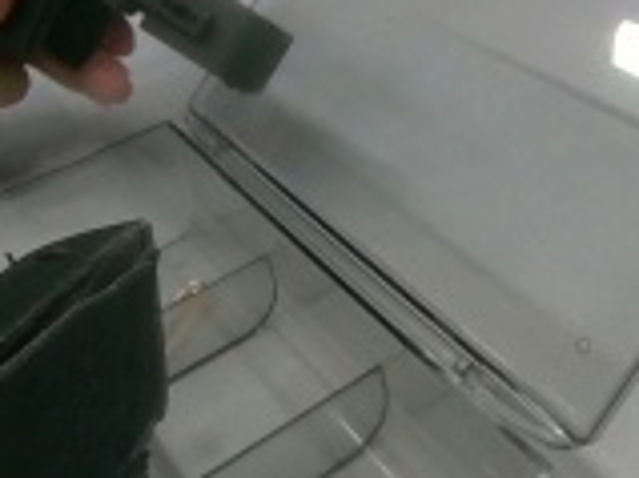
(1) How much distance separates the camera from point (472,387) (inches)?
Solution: Close to 7.3in.
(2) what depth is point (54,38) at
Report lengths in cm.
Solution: That's 31.7cm.
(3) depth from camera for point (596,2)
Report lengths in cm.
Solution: Roughly 20.7cm from the viewpoint.
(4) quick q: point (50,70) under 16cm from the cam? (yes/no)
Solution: No
